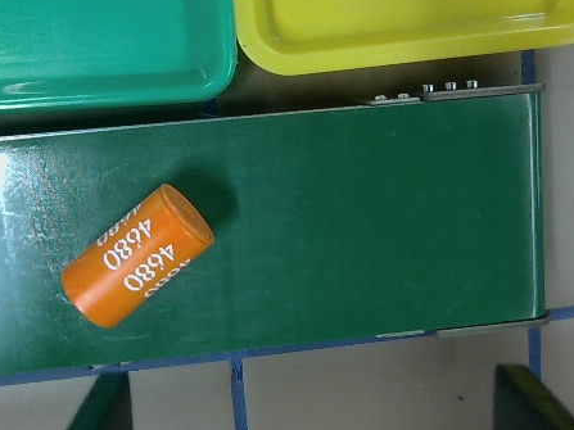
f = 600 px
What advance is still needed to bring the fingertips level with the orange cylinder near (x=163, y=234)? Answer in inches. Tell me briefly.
Approx. 7.1 inches.

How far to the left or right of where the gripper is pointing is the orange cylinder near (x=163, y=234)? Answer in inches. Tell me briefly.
Should be 2.7 inches to the left.

